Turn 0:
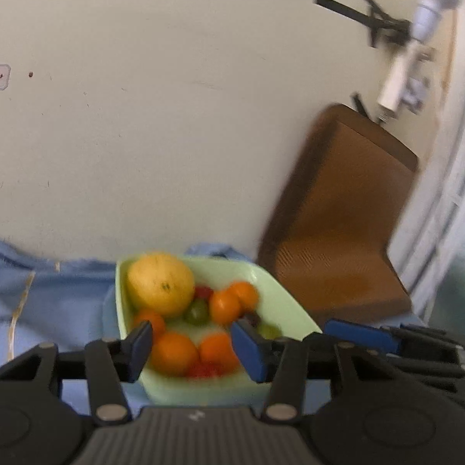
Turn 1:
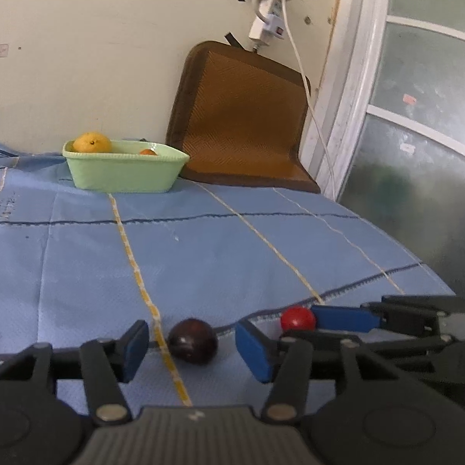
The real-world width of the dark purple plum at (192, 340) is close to 2.9 centimetres.
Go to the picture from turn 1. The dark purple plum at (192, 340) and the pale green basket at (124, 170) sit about 25.8 centimetres from each other.
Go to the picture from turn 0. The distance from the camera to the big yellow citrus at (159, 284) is 25.0 centimetres.
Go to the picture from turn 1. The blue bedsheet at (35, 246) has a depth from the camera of 22.1 centimetres.
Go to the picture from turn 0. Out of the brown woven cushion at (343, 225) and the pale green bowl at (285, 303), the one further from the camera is the brown woven cushion.
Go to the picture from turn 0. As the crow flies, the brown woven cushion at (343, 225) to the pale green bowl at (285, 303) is 21.4 centimetres.
